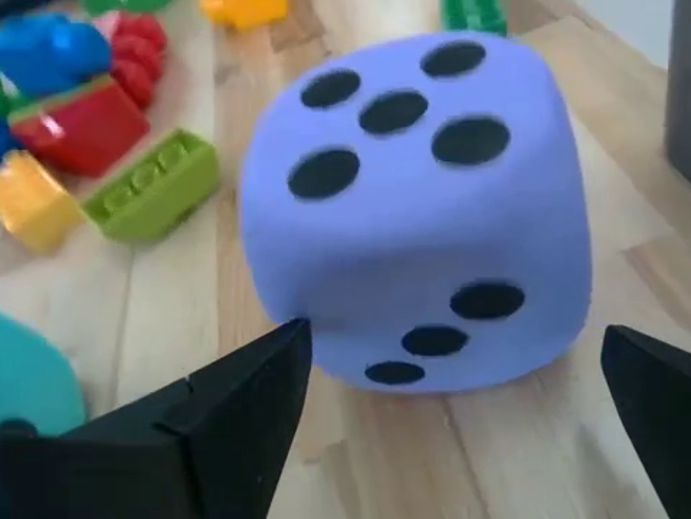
- Is it wrong to say that the green brick seen at x=144, y=202 sits right of the yellow brick seen at x=38, y=211 from the camera's point of view?
= no
- Which way would a fan aimed from the die seen at x=416, y=235 at the green brick seen at x=144, y=202 push the air, right or left as seen by the camera?
= left
- To make 'the yellow brick seen at x=38, y=211 is ___ the camera than the die seen at x=416, y=235' false, which would you put in the blank, closer to or farther from?
= closer to
- If someone said the yellow brick seen at x=38, y=211 is farther from the camera than the die seen at x=416, y=235, would they be wrong or right?
= right
- Within the frame, could more equal-width items be lined up side by side to the left of the yellow brick seen at x=38, y=211 than to its right?
= no
